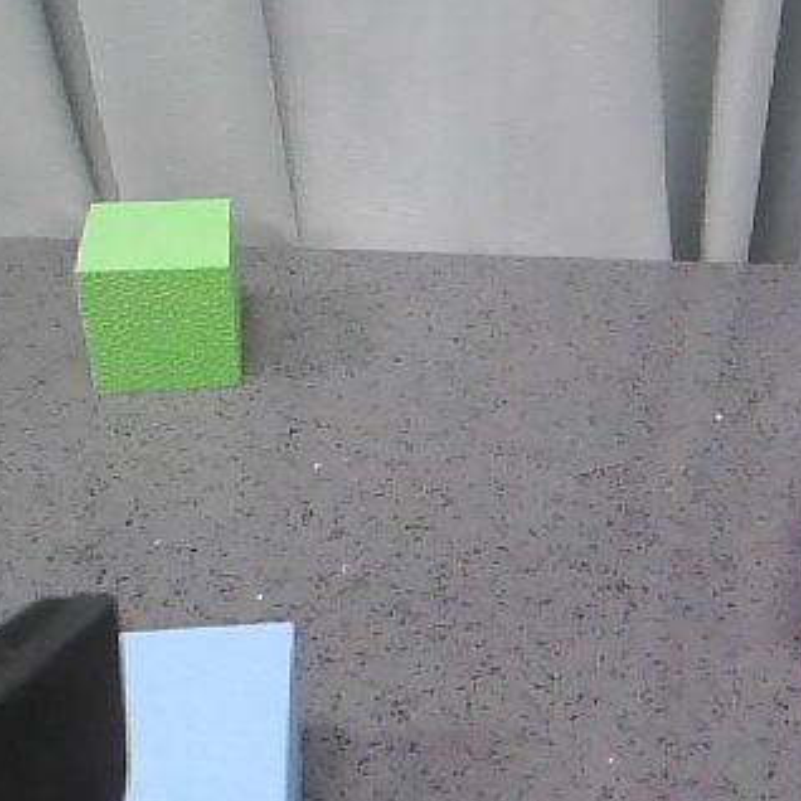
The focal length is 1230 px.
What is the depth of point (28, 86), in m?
0.59
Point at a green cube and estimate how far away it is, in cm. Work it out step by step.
Location: (159, 293)
Edge pixels: (153, 202), (163, 388)
Size in the image = sqrt((163 - 153)^2 + (388 - 202)^2) = 186 px
True size ≈ 8.2 cm
Distance from the camera = focal length * true size / size in the image = 1230 * 8.2 / 186 = 54.2 cm
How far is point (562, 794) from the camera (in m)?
0.37
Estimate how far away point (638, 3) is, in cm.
58.2
